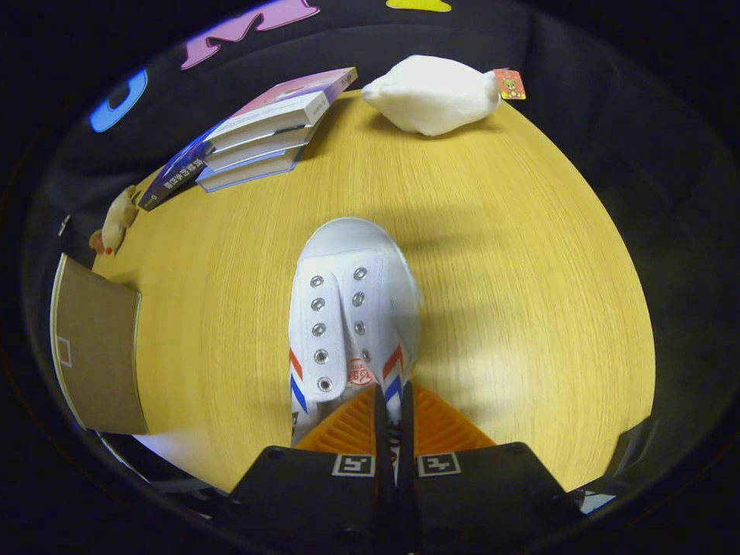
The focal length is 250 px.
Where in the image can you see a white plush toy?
(436, 92)

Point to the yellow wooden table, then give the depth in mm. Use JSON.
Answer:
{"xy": [513, 270], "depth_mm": 175}

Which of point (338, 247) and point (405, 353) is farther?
point (338, 247)

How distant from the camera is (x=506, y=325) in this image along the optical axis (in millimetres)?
159

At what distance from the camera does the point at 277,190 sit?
0.28 meters

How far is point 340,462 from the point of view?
0.06 meters

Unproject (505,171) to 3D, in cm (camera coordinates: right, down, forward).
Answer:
(14.0, -13.3, 22.1)

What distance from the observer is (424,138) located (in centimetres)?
27.2

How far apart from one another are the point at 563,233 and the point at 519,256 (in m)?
0.06

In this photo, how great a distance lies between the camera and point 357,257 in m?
0.16

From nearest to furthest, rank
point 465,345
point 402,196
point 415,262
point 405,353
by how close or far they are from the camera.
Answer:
point 405,353 → point 465,345 → point 415,262 → point 402,196

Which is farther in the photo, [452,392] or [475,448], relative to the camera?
[452,392]

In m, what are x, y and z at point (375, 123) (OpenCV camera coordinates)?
(0.000, -0.267, 0.316)

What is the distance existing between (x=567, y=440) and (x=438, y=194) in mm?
273

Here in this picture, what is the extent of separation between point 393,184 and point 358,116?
229 millimetres

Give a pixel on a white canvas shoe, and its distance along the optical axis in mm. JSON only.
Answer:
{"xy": [348, 308], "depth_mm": 150}

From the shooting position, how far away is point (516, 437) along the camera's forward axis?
120 millimetres

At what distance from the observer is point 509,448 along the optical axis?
5.8 centimetres

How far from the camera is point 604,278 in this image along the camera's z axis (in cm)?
15.0

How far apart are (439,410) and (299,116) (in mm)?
319
